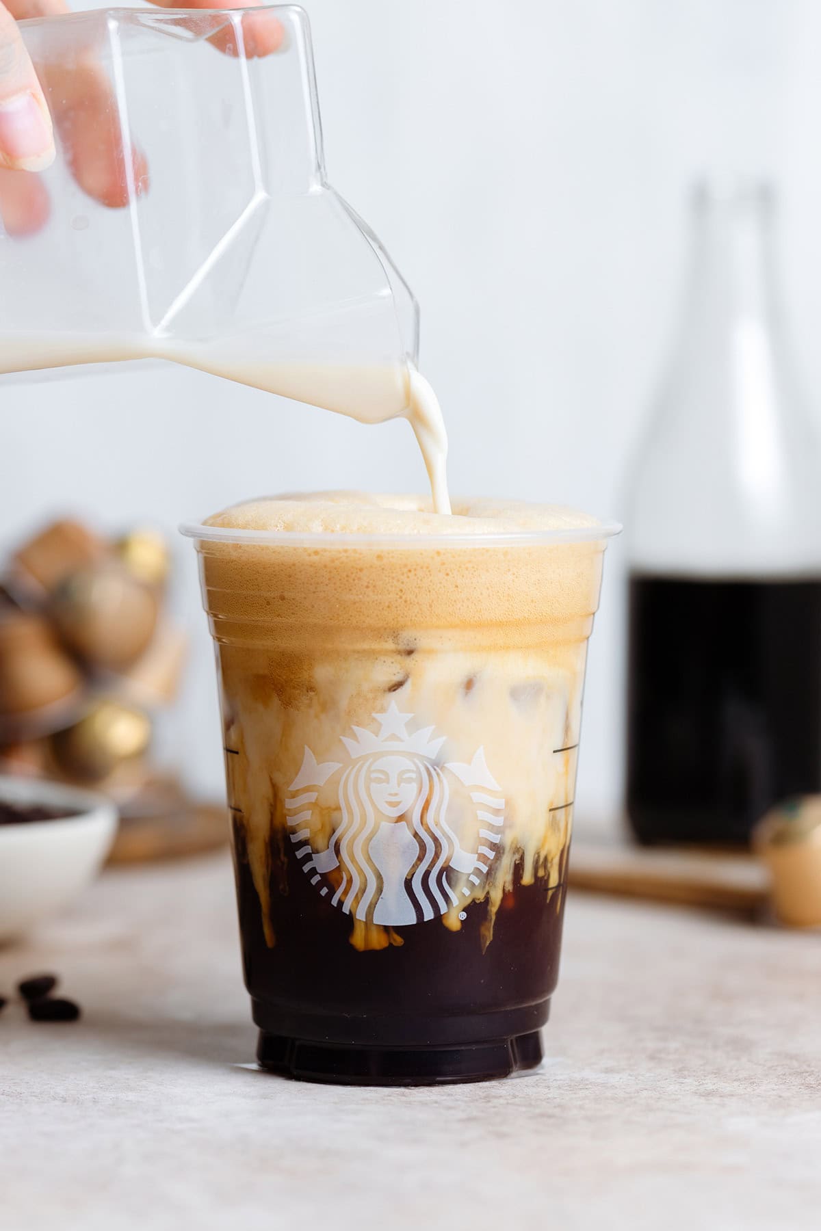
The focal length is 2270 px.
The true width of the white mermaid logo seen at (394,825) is 5 cm.
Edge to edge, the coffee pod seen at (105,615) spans 4 cm.
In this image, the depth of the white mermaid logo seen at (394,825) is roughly 50 cm.
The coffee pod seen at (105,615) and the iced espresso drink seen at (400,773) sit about 30 cm from each other.
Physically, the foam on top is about 9 cm in length.
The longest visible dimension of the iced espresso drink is 13 cm.
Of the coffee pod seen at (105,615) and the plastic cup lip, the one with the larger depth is the coffee pod.
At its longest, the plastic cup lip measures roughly 9 cm.
